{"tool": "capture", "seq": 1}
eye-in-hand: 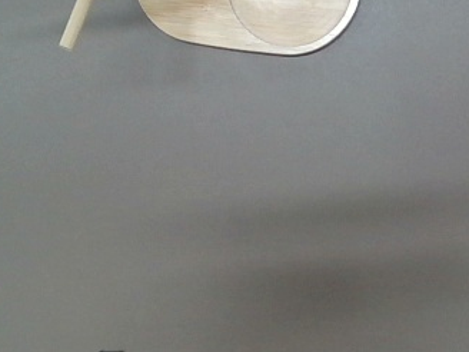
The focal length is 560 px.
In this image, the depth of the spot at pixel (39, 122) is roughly 596mm.
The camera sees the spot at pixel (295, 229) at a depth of 555mm.
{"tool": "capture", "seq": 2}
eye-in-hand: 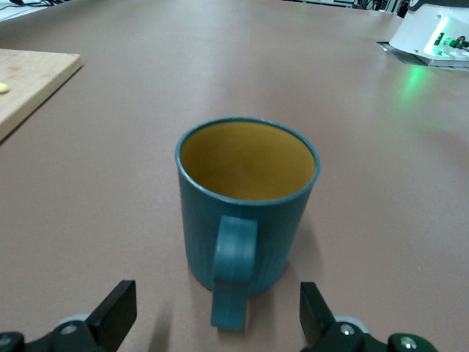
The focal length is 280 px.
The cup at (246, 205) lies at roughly 130mm from the camera.
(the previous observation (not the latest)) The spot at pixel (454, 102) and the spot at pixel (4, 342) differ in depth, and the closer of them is the spot at pixel (454, 102).
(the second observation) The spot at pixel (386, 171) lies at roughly 316mm from the camera.
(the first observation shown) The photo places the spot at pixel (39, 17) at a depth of 579mm.
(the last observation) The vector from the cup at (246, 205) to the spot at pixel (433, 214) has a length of 228mm.
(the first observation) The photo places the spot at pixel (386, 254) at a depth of 539mm.
